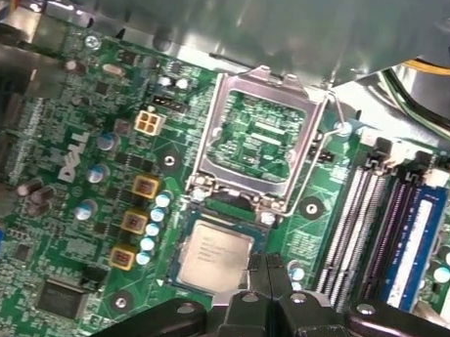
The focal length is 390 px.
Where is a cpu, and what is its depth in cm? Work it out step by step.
Location: (214, 256)
Edges: (204, 290), (225, 228)
Size in the image = sqrt((225 - 204)**2 + (290 - 228)**2) = 65 px
Actual size ~ 3.3 cm
Depth = focal length * actual size / size in the image = 390 * 3.3 / 65 = 19.8 cm
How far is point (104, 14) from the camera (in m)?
0.190
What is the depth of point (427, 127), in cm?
20.2
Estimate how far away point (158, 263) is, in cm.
19.4
